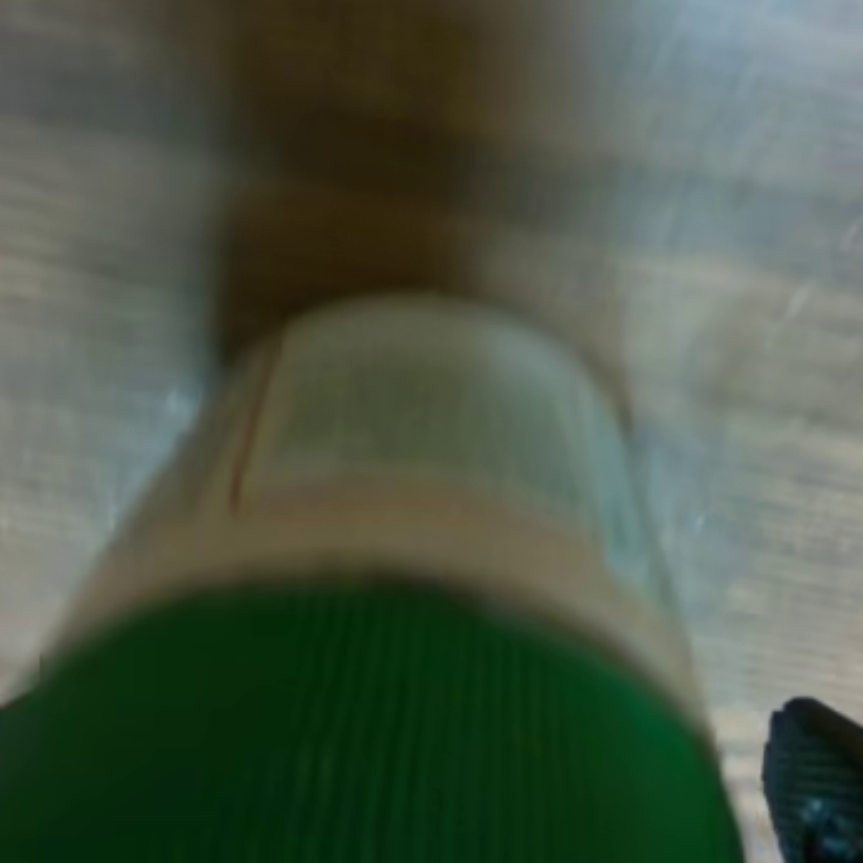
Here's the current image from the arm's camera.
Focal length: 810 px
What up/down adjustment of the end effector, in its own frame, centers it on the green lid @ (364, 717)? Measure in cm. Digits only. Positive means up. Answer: 2.8
